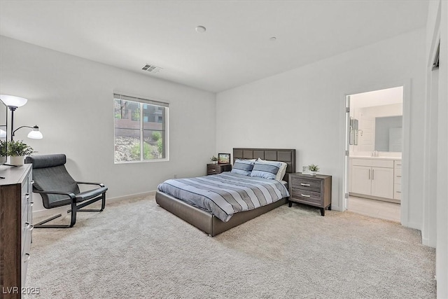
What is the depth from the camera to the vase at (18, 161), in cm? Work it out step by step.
Edge pixels: (9, 160), (24, 160)
Physical span across the view ≈ 16.3 cm
Span in pixels = 24 - 9 = 15 px
Focal length ≈ 190 px
Depth = focal length * physical span / span in pixels = 190 * 16.3 / 15 = 206.5 cm
